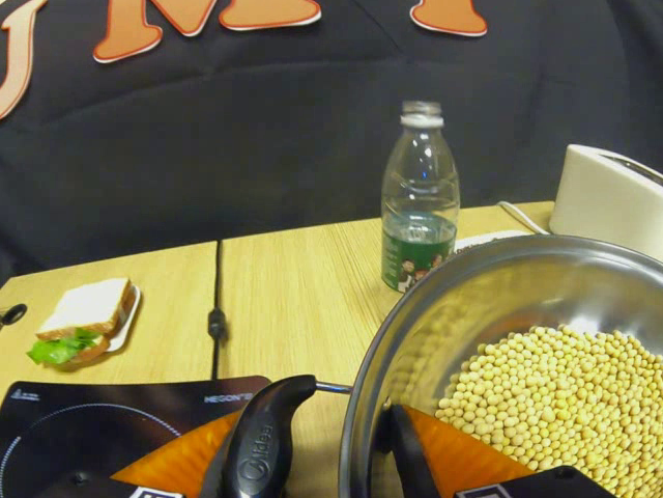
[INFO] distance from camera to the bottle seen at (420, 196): 22.2 cm
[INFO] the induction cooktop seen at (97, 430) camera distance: 14.8 cm
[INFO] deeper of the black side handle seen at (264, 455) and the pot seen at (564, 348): The pot
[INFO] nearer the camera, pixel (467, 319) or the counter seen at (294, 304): Pixel (467, 319)
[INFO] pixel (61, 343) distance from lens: 23.6 cm
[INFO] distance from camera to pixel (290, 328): 30.7 cm
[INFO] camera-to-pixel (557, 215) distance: 41.4 cm
